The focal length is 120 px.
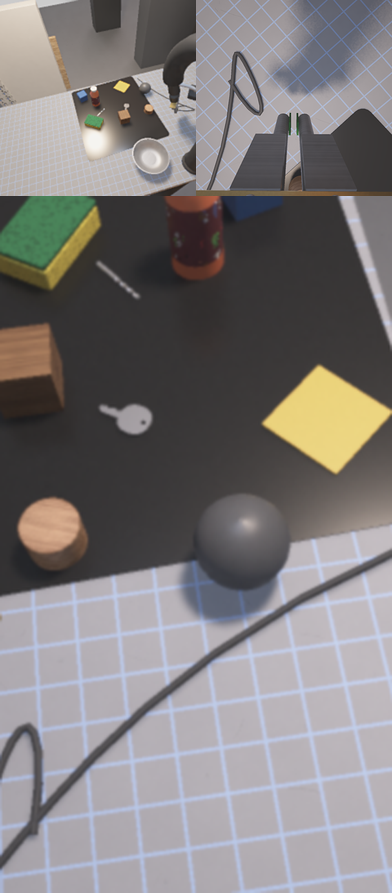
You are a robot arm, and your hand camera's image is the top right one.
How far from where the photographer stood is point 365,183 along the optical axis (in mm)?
196

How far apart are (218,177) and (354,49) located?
0.30m

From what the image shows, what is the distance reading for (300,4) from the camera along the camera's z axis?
18.9 cm

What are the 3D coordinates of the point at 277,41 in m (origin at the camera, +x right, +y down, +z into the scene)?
(-0.025, -0.088, 0.191)

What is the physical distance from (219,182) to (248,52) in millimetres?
216

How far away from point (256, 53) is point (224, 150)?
16.4cm

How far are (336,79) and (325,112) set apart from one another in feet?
0.17

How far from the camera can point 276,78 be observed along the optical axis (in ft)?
0.64

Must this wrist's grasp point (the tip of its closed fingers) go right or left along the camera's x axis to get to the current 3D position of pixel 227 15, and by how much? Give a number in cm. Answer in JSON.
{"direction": "left", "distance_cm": 10.3}

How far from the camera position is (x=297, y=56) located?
0.629ft

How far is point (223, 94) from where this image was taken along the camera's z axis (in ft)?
0.65

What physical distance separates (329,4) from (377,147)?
0.758 feet

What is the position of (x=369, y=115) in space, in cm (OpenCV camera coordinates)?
(11.7, 2.7, 19.2)

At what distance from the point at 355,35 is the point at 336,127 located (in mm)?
144

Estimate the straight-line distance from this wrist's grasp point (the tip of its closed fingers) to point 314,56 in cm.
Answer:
10.7

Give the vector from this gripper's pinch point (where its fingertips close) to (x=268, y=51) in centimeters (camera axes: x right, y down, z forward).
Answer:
(-4.0, -9.5, 5.4)

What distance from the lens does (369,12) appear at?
187 mm

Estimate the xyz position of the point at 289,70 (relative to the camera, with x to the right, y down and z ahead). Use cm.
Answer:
(-0.6, -4.2, 19.3)

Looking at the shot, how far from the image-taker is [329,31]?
0.19m

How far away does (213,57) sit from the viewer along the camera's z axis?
0.639ft

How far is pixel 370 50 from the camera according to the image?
189mm
